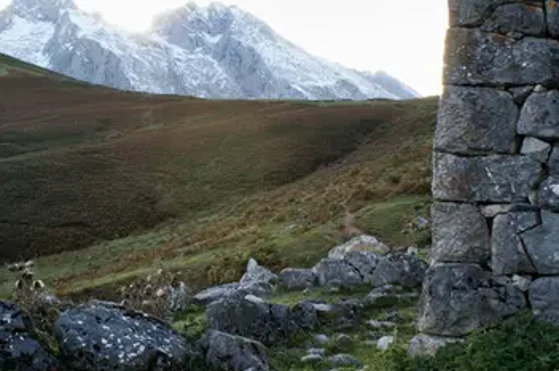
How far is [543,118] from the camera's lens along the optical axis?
10.3 m

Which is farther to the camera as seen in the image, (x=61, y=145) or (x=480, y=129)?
(x=61, y=145)

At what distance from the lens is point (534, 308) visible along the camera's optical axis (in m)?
10.4

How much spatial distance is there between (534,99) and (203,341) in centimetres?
684

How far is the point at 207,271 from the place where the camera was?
2494cm

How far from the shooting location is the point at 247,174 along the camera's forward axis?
2077 inches

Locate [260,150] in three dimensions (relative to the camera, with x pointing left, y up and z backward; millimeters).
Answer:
(1655, 2959, -57980)

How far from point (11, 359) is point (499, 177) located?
316 inches

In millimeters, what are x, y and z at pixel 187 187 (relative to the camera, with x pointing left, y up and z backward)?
(6929, -122, -50939)

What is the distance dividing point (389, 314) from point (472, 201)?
5891 mm

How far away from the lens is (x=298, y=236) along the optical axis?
27.4m

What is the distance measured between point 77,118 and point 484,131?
6793cm

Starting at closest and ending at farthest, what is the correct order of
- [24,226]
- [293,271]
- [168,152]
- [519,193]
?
[519,193], [293,271], [24,226], [168,152]

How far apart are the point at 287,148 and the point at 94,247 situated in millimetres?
23080

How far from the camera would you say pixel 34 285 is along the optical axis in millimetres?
15457

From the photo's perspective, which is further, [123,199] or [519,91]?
[123,199]

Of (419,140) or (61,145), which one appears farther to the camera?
(61,145)

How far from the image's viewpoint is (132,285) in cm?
2238

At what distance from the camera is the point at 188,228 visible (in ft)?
131

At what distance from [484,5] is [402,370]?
5.65 m

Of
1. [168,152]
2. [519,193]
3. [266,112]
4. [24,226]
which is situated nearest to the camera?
[519,193]

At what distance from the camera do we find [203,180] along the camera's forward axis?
52.3 metres

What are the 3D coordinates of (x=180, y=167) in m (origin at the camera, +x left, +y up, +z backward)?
(7.99, 1.41, -54.93)
